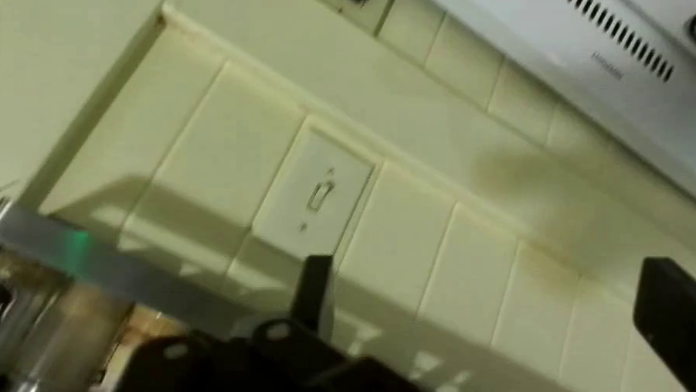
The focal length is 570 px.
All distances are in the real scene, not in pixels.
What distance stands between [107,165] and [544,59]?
1.429 ft

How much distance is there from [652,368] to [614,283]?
105 mm

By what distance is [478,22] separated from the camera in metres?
0.587

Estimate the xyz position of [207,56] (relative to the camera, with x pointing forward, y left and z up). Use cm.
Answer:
(50.3, 12.1, 12.1)

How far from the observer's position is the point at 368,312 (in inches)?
19.10

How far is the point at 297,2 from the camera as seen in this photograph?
0.536m

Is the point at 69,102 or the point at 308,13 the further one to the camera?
the point at 308,13

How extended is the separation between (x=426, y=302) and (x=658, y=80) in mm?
372

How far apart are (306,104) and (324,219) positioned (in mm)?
107

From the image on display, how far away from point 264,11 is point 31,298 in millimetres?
305

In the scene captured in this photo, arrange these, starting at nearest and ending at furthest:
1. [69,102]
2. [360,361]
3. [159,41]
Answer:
[360,361] < [69,102] < [159,41]

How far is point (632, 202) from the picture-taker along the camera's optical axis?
645 mm

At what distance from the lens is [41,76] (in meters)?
0.428

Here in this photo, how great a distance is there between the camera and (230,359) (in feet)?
0.373

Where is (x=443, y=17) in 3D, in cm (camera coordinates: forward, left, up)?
(61.5, -10.4, 19.2)

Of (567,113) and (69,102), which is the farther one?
(567,113)

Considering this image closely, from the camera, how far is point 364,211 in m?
0.513

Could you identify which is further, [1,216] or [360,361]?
[1,216]

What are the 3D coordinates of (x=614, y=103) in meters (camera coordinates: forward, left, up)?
(0.608, -0.291, 0.100)

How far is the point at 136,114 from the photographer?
1.525 ft

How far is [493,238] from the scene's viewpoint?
0.560 meters

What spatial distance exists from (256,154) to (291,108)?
0.058m

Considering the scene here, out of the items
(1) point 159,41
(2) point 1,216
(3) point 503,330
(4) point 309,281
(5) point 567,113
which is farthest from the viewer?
(5) point 567,113
